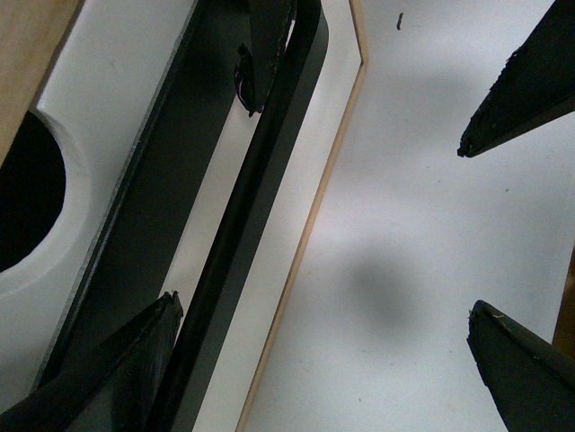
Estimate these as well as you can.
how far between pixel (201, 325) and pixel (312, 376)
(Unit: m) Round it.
0.18 m.

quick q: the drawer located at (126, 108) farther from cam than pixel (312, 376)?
No.

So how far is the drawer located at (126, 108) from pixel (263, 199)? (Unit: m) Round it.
0.04 m.

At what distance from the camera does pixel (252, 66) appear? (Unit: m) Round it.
0.10 m.

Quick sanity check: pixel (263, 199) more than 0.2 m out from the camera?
No.

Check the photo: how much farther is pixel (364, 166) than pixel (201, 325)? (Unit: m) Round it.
0.18 m.

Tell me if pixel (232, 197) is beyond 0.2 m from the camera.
No.

